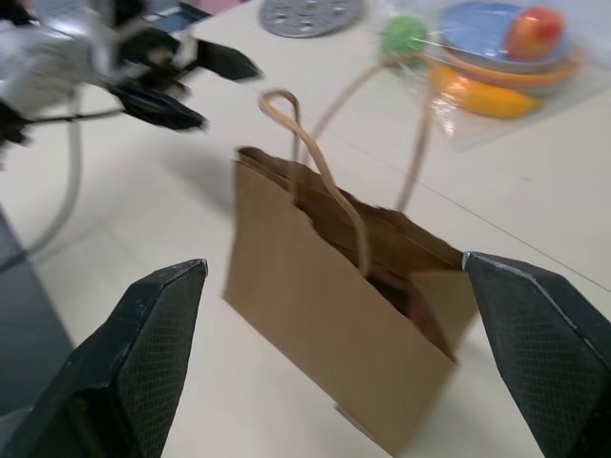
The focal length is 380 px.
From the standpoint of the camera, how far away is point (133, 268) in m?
0.392

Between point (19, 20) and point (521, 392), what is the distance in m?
0.392

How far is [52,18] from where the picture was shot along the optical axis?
11.50 inches

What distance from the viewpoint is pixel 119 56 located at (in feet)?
0.943

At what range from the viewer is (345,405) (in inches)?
11.12

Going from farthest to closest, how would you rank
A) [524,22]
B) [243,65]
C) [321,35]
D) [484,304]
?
[321,35] > [524,22] > [243,65] > [484,304]

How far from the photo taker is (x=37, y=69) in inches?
11.25

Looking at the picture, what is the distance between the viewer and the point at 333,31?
2.287 ft

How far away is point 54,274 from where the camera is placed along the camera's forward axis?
394 mm

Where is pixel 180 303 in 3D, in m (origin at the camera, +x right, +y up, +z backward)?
(-0.026, -0.017, -0.082)

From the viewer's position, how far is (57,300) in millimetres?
373

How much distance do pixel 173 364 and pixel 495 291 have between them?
0.074 meters

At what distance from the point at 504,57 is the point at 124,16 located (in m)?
0.468

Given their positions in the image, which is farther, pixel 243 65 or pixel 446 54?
pixel 446 54

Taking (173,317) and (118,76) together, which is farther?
(118,76)

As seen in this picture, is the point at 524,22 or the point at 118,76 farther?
the point at 524,22

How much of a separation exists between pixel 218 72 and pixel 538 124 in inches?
16.78

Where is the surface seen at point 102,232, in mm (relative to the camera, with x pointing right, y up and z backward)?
(-223, -5, -424)

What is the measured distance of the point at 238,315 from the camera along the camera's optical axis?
0.345 meters

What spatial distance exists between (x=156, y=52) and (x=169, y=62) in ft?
0.041

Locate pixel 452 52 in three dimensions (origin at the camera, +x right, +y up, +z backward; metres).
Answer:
(0.220, 0.253, -0.535)

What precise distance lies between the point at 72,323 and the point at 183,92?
0.243 m

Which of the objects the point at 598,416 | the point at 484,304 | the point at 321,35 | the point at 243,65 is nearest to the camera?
the point at 598,416
